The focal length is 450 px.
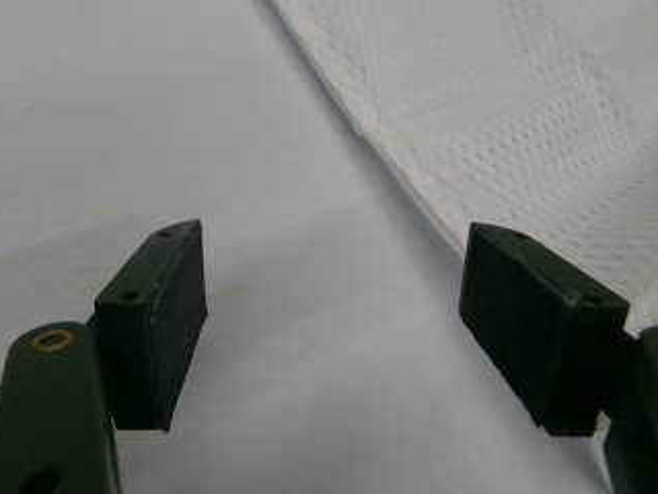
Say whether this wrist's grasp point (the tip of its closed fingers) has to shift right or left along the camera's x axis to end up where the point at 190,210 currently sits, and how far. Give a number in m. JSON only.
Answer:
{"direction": "left", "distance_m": 0.043}

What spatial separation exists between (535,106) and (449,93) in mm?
43

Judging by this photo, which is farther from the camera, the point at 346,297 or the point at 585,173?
the point at 585,173

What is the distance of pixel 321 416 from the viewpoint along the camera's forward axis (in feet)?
0.406

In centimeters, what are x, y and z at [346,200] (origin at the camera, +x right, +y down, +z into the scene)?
(0.6, -1.6, 15.4)

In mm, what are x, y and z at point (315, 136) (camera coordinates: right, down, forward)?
(-5, -40, 161)

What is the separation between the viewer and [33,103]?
13.2 centimetres

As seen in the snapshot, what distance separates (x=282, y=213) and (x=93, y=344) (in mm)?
87

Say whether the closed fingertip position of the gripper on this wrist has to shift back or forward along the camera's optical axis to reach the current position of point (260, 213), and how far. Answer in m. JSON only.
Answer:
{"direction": "forward", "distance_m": 0.030}

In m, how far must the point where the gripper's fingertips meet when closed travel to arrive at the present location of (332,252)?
0.033

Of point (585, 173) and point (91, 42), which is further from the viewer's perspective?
point (585, 173)

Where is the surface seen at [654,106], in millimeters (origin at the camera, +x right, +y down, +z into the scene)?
(160, -70, 234)

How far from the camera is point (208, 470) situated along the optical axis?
0.360 feet

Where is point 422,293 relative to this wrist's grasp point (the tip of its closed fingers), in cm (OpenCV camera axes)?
(3.0, 1.3, 3.8)

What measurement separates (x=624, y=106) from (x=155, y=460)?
0.250m

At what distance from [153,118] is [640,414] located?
0.471 feet

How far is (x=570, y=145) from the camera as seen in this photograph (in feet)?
0.658

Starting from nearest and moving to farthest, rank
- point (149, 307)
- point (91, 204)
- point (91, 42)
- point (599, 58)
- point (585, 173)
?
point (149, 307)
point (91, 204)
point (91, 42)
point (585, 173)
point (599, 58)

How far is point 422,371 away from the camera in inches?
5.46

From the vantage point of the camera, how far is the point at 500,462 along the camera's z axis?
135 millimetres

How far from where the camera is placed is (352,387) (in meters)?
0.130

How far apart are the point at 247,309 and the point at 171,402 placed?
0.053 metres

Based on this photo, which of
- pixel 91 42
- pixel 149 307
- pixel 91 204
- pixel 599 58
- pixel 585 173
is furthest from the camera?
pixel 599 58

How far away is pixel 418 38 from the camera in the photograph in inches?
7.75

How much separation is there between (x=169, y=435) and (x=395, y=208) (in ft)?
0.333

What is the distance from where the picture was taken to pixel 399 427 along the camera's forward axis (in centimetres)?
13.0

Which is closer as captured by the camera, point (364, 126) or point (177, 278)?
point (177, 278)
